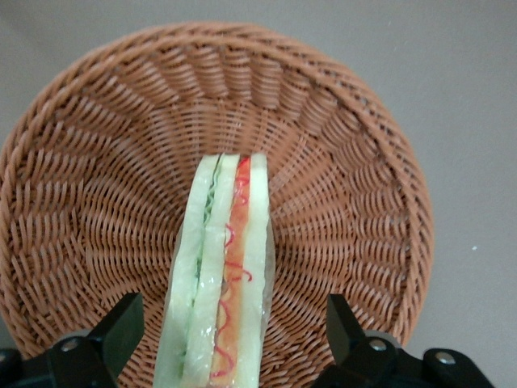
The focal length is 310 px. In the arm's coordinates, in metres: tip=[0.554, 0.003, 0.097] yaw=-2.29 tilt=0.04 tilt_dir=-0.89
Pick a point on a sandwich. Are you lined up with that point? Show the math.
Sandwich: pixel (219, 284)
Going straight down, the gripper lands at: (237, 298)
Offset right in the picture ~ -0.009 m
Offset up in the picture ~ 0.008 m
Picture right, in the arm's axes = (cos(yaw), sin(yaw)) = (cos(-2.29), sin(-2.29)) = (-0.659, -0.752)
Picture up, in the arm's axes = (-sin(yaw), cos(yaw)) = (0.752, -0.659)
Move = offset right * picture right + offset up * picture up = -0.009 * (-0.659, -0.752) + 0.008 * (0.752, -0.659) = (0.012, 0.001) m
Target = tip + move = (0.554, 0.003) + (0.012, 0.001) = (0.566, 0.004) m
Length of the move = sqrt(0.012**2 + 0.001**2) = 0.012 m
Lined up (within 0.02 m)? 0.012 < 0.02, so yes
